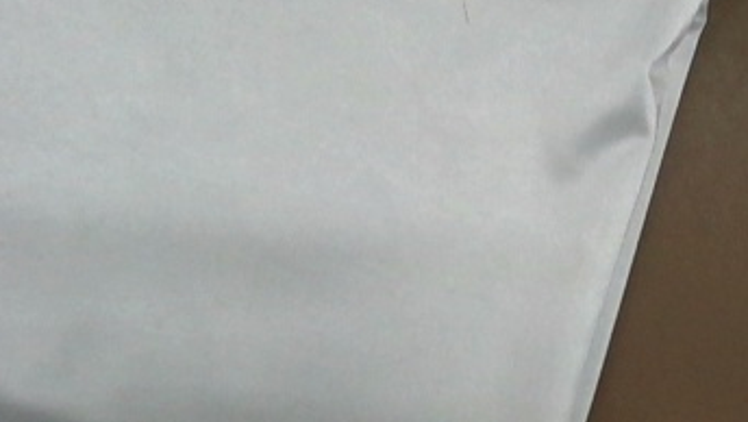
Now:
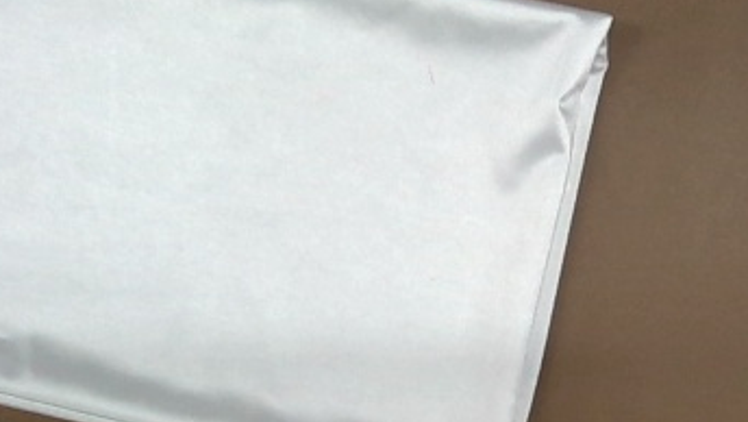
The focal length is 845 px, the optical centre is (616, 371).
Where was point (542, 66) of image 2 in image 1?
[627, 15]
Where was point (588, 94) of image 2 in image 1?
[679, 58]
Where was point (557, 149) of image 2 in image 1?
[639, 130]
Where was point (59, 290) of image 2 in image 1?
out of view
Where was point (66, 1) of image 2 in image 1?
out of view
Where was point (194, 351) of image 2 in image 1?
[106, 375]
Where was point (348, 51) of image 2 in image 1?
out of view
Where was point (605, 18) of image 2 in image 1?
out of view
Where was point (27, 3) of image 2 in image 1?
out of view
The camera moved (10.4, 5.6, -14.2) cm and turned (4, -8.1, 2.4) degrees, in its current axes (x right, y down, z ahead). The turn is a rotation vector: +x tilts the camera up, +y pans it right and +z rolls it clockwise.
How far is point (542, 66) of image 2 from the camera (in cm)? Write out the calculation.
Match in image 1: (627, 15)
Lens distortion: small
With the camera's turn undone = (627, 15) rotated by (-4, 8.1, -2.4) degrees = (732, 77)
Disparity in x = 732 - 542 = 190 px
Pixels from centre = 732 - 616 = 116 px
Depth = (focal length * move right - pixels from centre * move ahead) / disparity = (845 * 10.4 - 116 * (-14.2)) / 190 = (8788 - (-1647.2)) / 190 = 10435.2 / 190 = 54.9 cm
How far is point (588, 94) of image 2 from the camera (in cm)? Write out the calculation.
Match in image 1: (679, 58)
Lens distortion: small
With the camera's turn undone = (679, 58) rotated by (-4, 8.1, -2.4) degrees = (786, 113)
Disparity in x = 786 - 588 = 198 px
Pixels from centre = 786 - 616 = 170 px
Depth = (focal length * move right - pixels from centre * move ahead) / disparity = (845 * 10.4 - 170 * (-14.2)) / 198 = (8788 - (-2414)) / 198 = 11202 / 198 = 56.6 cm
